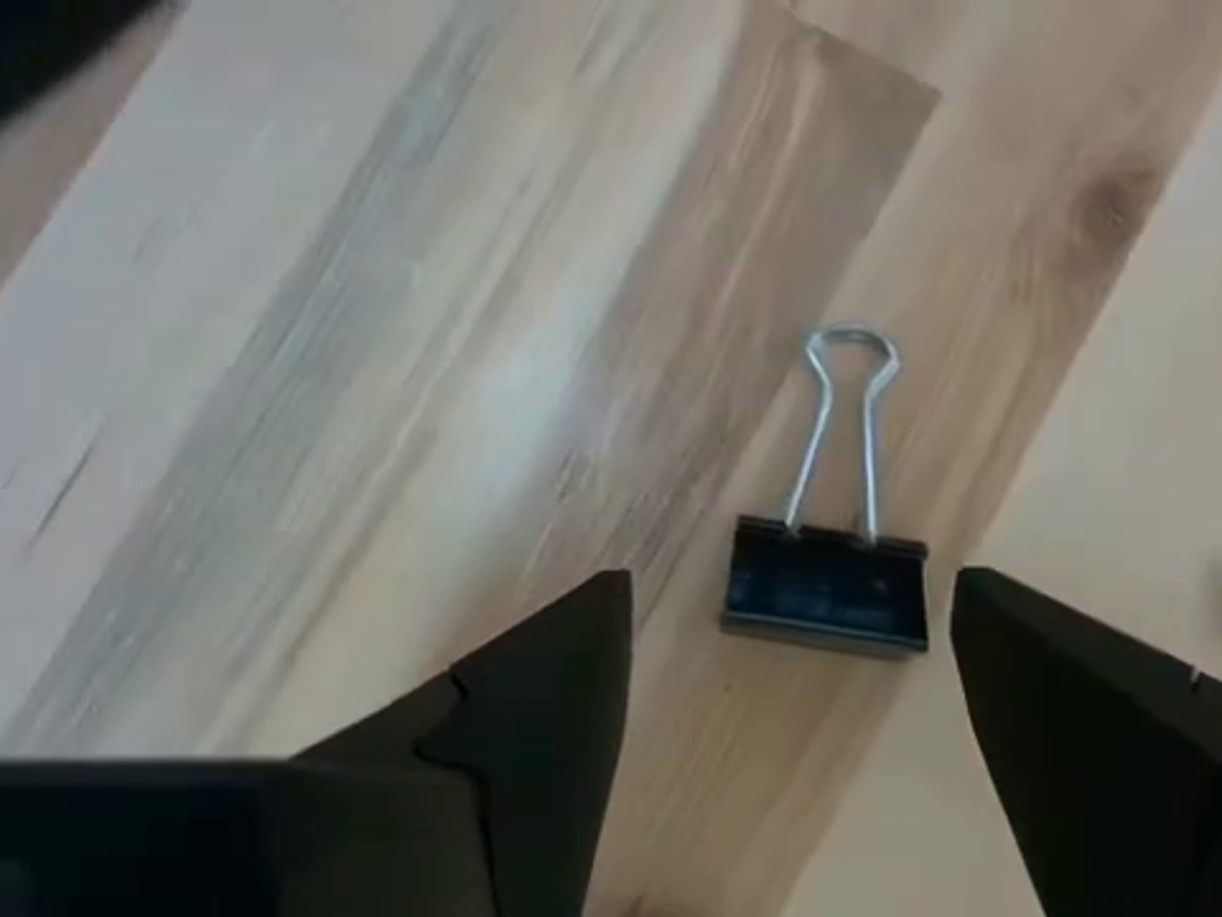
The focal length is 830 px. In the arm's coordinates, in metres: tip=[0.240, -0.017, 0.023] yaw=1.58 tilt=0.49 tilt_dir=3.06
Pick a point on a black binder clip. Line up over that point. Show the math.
Black binder clip: at (828, 584)
Where the gripper would land: (776, 603)
Error right in the image ≈ 0.009 m
Error up in the image ≈ 0.003 m
Image right, in the arm's axes = (cos(yaw), sin(yaw)) = (cos(1.58), sin(1.58)) = (-0.009, 1.000)
Image up, in the arm's axes = (-sin(yaw), cos(yaw)) = (-1.000, -0.009)
Move = error right * image right + error up * image up = 0.009 * (-0.009, 1.000) + 0.003 * (-1.000, -0.009) = (-0.003, 0.009) m
Goal = tip + move = (0.240, -0.017) + (-0.003, 0.009) = (0.237, -0.008) m
Distance to move = sqrt((-0.003)^2 + 0.009^2) = 0.009 m
Lined up before the move (within 0.02 m)? 0.009 < 0.02, so yes
